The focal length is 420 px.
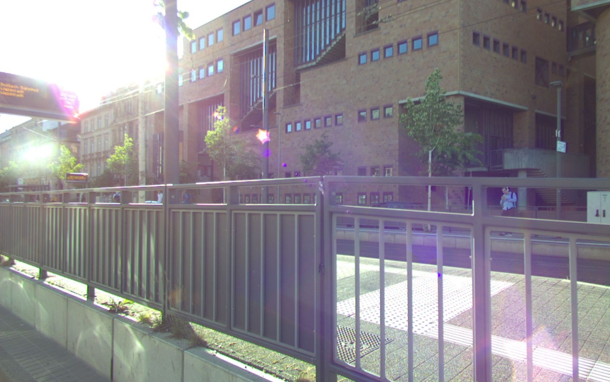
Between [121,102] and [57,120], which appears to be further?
[121,102]

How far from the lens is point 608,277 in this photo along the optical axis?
732 cm

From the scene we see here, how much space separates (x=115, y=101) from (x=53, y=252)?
66.4 meters

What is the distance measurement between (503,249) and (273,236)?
29.3 feet

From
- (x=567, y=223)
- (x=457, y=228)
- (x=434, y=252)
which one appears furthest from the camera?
(x=457, y=228)

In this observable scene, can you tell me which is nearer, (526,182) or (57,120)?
(57,120)

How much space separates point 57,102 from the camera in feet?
30.2

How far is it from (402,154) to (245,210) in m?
29.5

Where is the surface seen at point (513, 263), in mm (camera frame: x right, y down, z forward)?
(4547, 1538, 8864)

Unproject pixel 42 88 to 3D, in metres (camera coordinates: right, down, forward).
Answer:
(-5.45, -2.08, 8.95)

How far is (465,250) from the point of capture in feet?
36.9

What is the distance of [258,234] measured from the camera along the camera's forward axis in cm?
1740

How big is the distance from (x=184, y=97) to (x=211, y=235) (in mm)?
14078

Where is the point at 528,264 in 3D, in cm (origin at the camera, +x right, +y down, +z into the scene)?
(475, 152, 862)

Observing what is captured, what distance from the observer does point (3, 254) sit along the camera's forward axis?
6002mm

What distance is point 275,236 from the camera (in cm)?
1638

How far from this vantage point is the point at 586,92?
131ft

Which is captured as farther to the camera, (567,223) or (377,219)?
(377,219)

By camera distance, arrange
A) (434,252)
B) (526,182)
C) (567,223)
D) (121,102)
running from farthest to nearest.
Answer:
(121,102), (526,182), (567,223), (434,252)

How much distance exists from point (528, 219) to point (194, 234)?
12775 mm

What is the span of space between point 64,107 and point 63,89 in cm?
39

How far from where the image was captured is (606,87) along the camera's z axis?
24.7 meters

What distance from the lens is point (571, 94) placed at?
36680 mm
